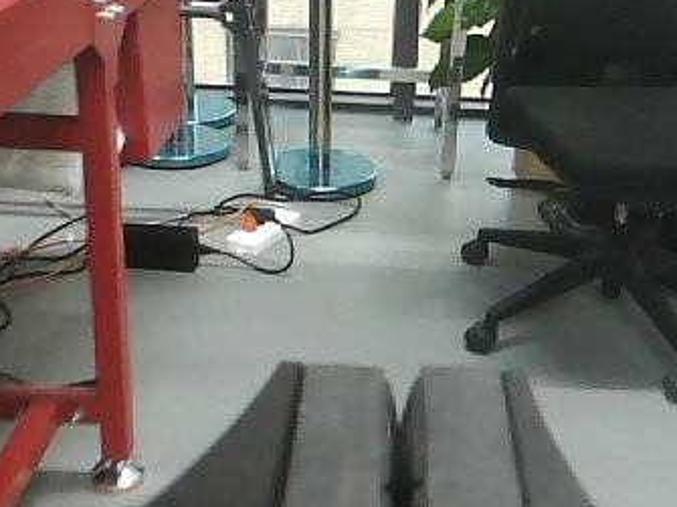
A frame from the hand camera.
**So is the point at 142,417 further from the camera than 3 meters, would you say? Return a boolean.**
false

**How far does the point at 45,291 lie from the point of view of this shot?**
2.04 meters

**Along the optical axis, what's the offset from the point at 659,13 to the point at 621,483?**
-0.47 meters

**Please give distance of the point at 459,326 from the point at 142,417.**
0.65 meters

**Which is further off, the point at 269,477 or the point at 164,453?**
the point at 164,453

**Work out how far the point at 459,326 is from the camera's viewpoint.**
1.96 meters

